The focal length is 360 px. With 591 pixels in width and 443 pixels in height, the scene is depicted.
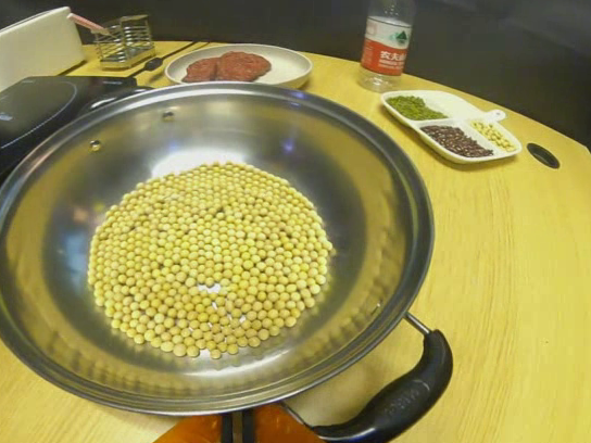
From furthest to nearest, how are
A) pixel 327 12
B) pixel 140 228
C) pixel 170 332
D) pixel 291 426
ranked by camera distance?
pixel 327 12 → pixel 140 228 → pixel 170 332 → pixel 291 426

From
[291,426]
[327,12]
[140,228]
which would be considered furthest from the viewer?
[327,12]

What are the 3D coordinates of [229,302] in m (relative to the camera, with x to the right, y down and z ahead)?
(-0.037, 0.052, 0.189)

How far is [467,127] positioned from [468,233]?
19.0 cm

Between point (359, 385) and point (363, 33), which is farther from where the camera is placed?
point (363, 33)

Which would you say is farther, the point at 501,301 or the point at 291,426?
the point at 501,301

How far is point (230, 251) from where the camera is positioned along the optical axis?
0.694ft

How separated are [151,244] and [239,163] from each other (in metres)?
0.098

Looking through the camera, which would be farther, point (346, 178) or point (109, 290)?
point (346, 178)

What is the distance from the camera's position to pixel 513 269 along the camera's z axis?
0.821 ft

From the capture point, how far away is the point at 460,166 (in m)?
0.346

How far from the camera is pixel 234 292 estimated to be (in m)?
0.194

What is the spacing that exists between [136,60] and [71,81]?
190 millimetres

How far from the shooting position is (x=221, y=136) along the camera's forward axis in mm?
257

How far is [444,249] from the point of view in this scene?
26.1cm

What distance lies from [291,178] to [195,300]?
120 mm

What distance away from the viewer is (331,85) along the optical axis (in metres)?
0.471

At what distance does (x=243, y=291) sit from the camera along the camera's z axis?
0.195 m

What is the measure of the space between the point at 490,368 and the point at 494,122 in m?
0.364

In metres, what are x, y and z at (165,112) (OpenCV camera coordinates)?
(-0.095, -0.098, 0.243)

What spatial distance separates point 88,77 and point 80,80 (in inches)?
0.44

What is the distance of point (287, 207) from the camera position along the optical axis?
0.237m

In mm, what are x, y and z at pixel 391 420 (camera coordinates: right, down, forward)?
(45, 91, 120)
